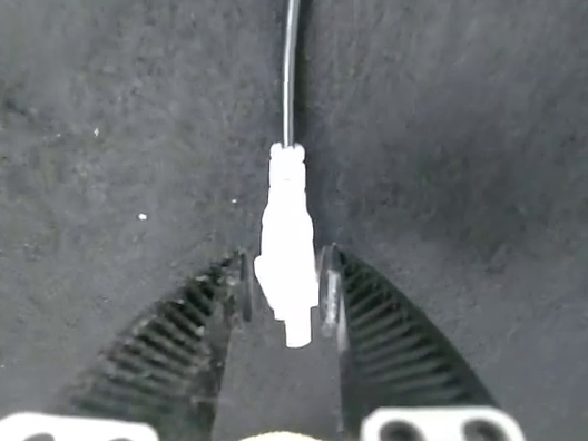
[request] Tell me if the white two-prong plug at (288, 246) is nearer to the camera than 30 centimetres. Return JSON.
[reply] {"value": true}
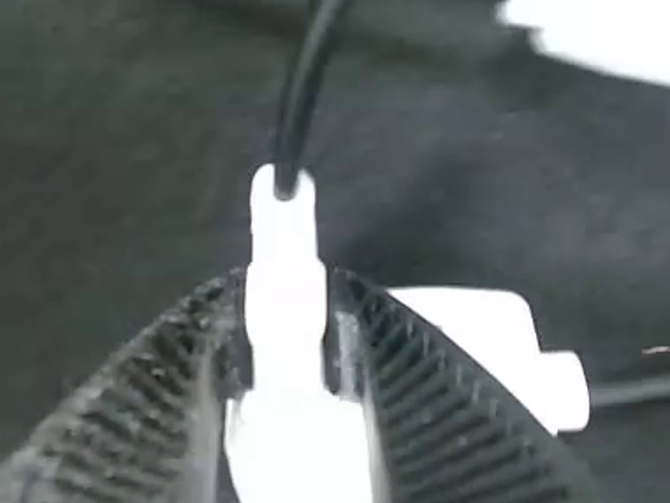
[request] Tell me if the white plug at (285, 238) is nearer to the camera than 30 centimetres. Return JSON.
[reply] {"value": true}
